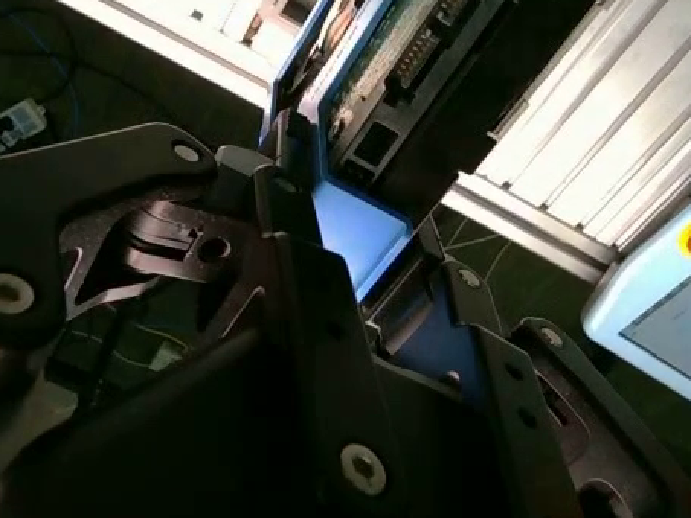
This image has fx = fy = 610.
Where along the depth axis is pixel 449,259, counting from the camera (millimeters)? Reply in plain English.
Looking through the camera, pixel 449,259 is about 136 mm away.

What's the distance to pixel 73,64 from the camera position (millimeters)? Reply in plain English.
Seen from the camera, pixel 73,64 lies at a depth of 1226 mm.

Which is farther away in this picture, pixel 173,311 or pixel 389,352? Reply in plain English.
Looking at pixel 173,311 and pixel 389,352, the one further back is pixel 173,311.

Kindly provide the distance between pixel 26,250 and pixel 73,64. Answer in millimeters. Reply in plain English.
A straight line from pixel 26,250 to pixel 73,64 would be 1343 mm long.

